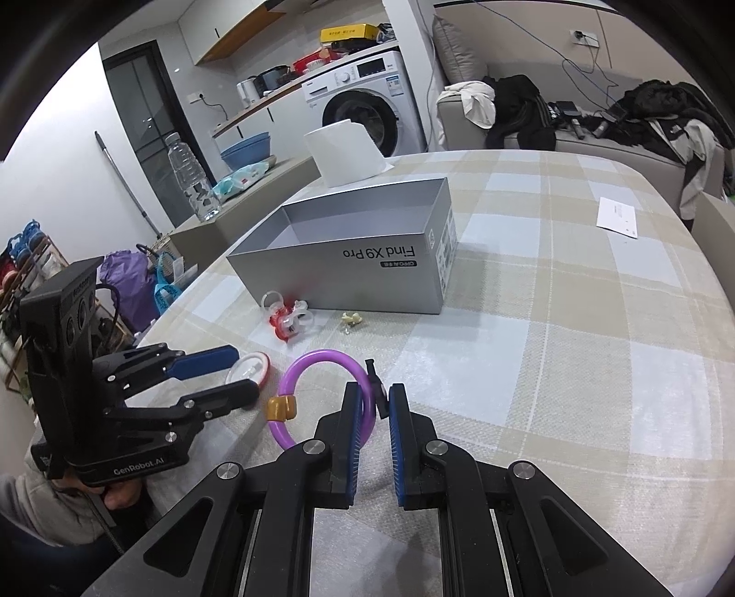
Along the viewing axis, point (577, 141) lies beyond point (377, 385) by 23.0 inches.
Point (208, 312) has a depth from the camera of 11.7 inches.
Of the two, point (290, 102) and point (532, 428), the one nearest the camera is point (532, 428).
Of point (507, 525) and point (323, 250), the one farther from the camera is point (323, 250).
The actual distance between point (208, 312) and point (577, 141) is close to 48.5 inches.
